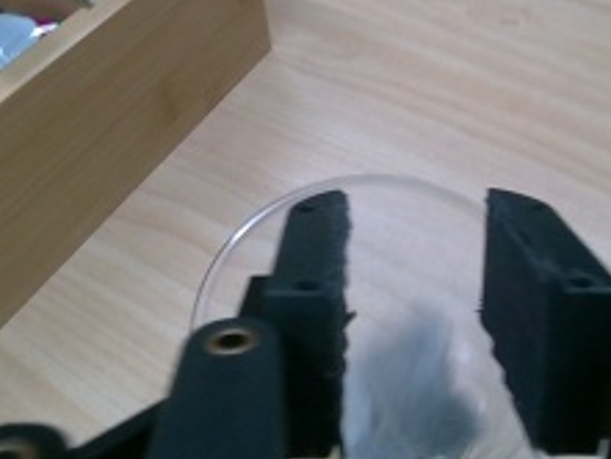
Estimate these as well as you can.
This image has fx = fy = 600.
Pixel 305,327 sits 7.5 cm from the camera.
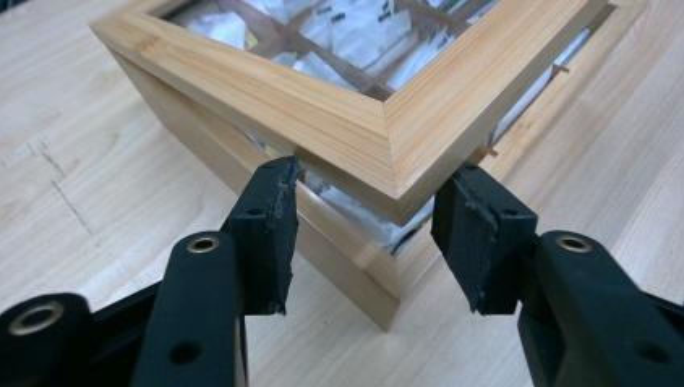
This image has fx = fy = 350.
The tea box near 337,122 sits 10.7 cm from the camera.
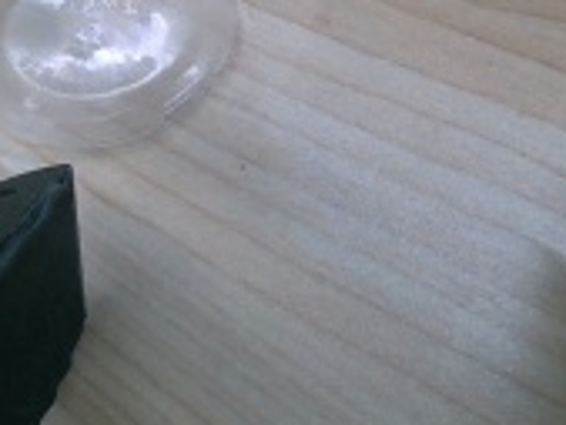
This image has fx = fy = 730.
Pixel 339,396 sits 10.0 cm from the camera.
